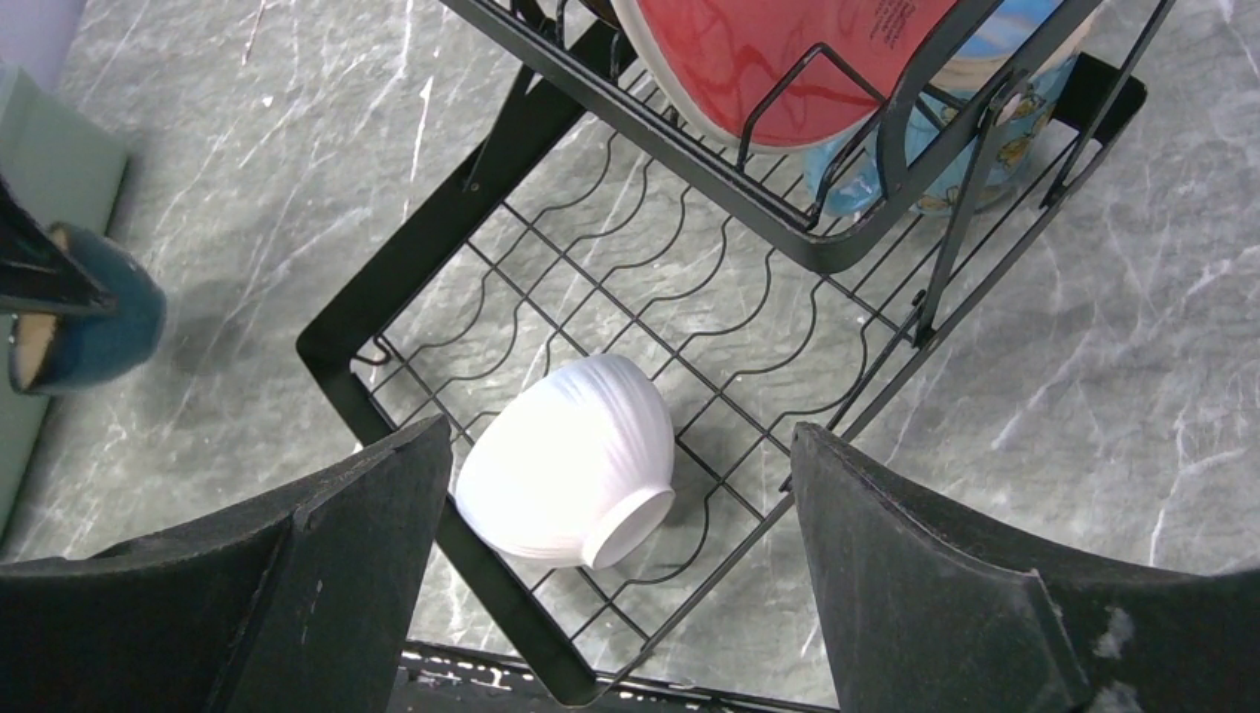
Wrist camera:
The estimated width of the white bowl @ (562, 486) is 0.107 metres.
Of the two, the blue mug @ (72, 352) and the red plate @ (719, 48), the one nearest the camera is the red plate.
